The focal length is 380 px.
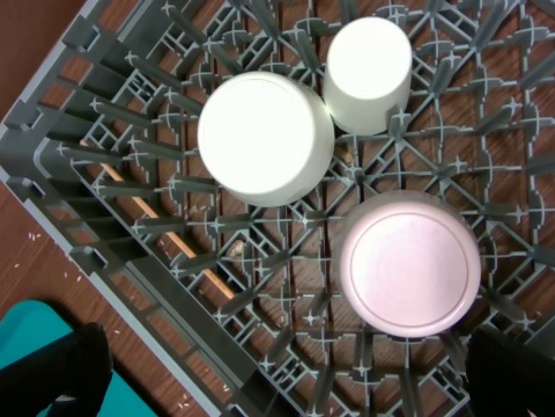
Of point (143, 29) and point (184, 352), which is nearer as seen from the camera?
point (184, 352)

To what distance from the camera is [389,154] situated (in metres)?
0.352

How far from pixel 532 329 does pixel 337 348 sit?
0.175 metres

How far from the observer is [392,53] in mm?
250

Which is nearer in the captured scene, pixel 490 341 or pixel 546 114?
pixel 490 341

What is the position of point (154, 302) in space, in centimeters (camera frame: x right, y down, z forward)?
(-11.3, 8.7, 34.8)

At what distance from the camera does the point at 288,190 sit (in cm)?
30.9

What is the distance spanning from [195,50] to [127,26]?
0.224ft

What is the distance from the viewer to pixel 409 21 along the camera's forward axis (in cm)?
34.9

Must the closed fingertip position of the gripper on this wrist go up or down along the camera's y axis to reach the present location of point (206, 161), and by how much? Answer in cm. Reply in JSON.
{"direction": "up", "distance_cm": 7.3}

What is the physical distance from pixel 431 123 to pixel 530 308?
7.42 inches

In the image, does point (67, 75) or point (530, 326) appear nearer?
point (530, 326)

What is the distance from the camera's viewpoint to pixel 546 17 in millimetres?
322

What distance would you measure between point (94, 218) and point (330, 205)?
9.64 inches

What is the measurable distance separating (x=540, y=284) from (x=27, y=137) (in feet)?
1.646

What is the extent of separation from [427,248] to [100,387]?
0.753ft

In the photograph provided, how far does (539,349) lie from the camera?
0.992ft

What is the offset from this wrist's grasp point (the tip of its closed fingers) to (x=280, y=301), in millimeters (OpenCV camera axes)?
(1, 60, 284)

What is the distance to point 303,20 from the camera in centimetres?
34.9

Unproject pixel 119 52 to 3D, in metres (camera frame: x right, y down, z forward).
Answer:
(-0.160, -0.158, 0.381)

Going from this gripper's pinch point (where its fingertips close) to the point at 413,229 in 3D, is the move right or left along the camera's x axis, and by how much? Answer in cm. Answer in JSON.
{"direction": "right", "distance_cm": 9.6}

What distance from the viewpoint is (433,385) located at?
34.5cm

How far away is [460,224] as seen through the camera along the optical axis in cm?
26.6

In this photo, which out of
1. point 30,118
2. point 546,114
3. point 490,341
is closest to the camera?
point 490,341

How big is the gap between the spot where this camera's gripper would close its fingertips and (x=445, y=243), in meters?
0.205

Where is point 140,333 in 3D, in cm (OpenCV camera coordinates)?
(-11.3, 10.3, 31.3)

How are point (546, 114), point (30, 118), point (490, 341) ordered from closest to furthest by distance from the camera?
point (490, 341) → point (546, 114) → point (30, 118)
